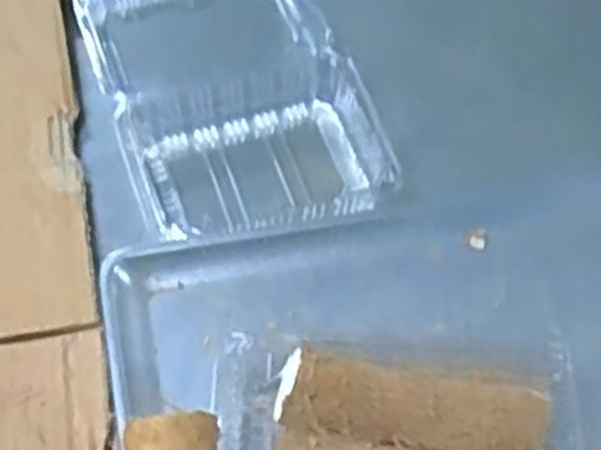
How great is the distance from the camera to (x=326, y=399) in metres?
0.42

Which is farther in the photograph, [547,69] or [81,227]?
[547,69]

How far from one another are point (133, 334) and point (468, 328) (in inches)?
6.91

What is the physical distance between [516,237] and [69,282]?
0.929ft

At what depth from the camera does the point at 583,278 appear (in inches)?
20.06

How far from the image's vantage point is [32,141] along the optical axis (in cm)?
65.6

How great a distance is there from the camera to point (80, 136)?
67.7cm

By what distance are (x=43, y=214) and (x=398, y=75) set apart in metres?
0.28

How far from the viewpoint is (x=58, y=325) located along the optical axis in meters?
0.59

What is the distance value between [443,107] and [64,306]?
1.013 feet

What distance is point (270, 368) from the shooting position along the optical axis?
0.47 meters

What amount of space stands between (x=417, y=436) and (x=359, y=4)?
42.1cm

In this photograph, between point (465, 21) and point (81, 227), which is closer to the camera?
point (81, 227)

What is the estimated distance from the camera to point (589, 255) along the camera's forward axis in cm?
52.0

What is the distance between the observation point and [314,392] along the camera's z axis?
0.42 m

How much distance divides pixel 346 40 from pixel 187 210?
190mm

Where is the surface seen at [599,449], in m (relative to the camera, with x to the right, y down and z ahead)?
(0.148, 0.111, 0.459)

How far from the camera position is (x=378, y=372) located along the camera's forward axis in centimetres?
42.8

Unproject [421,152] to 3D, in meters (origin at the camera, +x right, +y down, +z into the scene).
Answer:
(0.084, -0.050, 0.665)

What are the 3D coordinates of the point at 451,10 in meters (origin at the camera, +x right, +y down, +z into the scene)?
(0.117, -0.165, 0.749)
